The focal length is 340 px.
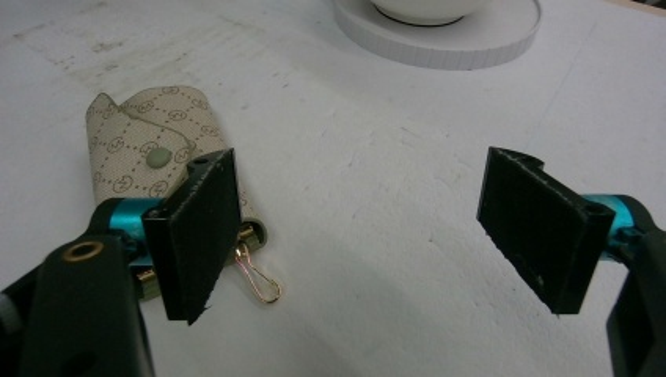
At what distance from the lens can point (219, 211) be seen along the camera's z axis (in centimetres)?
9.2

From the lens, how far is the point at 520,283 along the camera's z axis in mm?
146

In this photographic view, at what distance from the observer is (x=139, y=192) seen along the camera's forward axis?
13.6 centimetres

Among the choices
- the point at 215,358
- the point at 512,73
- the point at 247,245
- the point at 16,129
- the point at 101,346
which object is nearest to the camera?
the point at 101,346

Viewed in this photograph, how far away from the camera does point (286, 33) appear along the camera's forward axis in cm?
26.8

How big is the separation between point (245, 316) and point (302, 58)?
0.602 ft

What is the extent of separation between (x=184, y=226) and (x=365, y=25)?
0.229 meters

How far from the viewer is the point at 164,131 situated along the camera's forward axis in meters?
0.151

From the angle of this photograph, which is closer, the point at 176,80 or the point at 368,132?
the point at 368,132

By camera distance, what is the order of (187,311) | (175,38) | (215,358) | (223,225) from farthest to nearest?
(175,38), (215,358), (223,225), (187,311)

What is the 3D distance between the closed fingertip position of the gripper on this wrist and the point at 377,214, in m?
0.056

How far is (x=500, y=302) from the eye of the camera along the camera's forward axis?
14.0cm

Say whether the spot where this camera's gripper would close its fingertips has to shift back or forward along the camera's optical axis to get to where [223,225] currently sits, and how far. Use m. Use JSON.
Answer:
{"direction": "back", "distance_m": 0.018}

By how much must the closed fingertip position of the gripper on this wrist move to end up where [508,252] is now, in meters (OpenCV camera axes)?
(0.040, 0.011, -0.017)

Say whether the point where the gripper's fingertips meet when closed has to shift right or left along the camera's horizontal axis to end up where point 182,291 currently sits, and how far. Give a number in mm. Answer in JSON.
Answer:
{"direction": "left", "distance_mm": 41}

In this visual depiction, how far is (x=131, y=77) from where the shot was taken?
0.231m

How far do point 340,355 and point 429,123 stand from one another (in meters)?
0.142

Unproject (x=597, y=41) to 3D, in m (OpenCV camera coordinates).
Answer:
(0.212, -0.117, 0.271)

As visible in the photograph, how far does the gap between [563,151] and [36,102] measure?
1.052 feet

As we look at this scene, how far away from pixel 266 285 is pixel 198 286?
0.221 feet

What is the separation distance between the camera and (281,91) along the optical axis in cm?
22.3

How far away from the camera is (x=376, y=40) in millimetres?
248

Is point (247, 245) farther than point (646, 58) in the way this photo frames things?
No

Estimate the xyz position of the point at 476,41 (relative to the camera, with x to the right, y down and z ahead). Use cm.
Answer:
(10.3, -10.5, 24.3)

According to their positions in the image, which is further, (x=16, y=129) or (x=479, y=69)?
(x=479, y=69)

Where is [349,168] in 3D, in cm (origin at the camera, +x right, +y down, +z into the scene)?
(0.9, -1.0, 18.4)

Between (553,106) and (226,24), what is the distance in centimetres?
24.9
